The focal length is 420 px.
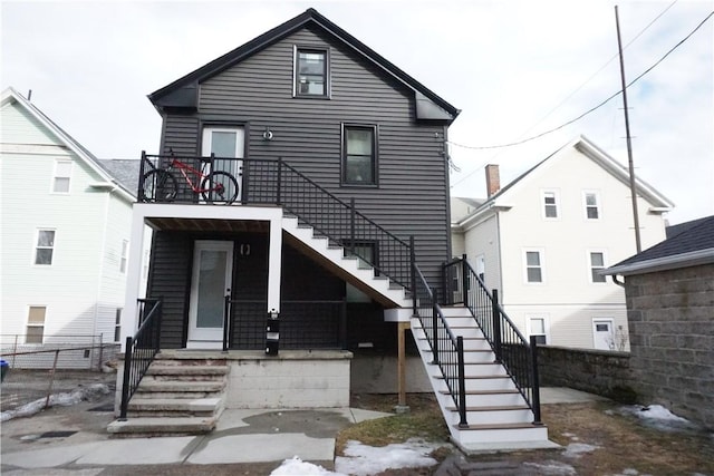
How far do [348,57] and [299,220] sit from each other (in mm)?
4626

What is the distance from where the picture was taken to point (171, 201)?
25.4 feet

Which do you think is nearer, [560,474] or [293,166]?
[560,474]

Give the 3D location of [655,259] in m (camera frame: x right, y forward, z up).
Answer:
(4.73, 6.66, -0.34)

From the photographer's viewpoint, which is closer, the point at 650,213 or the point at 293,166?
the point at 293,166

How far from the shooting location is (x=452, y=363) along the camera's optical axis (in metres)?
5.53

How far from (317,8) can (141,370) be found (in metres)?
8.68

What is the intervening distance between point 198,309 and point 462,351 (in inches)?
231

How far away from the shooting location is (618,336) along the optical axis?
1566 centimetres

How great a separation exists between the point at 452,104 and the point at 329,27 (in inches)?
136

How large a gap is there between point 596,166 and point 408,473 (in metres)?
16.6

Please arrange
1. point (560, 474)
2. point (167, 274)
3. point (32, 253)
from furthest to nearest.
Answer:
point (32, 253)
point (167, 274)
point (560, 474)

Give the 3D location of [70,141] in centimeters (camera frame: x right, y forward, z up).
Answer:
(-1000, 1466, 339)

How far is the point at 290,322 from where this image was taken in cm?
891

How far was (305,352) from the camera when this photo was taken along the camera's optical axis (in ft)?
24.1

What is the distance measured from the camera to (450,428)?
5.25 m

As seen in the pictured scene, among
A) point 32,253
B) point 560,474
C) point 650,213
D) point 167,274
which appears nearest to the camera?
point 560,474

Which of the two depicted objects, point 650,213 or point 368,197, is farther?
point 650,213

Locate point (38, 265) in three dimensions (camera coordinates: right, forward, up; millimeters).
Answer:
(-10634, 14008, -931)

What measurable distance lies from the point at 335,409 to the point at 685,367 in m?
5.31

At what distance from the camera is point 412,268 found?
7543 millimetres

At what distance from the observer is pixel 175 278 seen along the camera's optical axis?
866 centimetres

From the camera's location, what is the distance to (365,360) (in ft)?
29.3
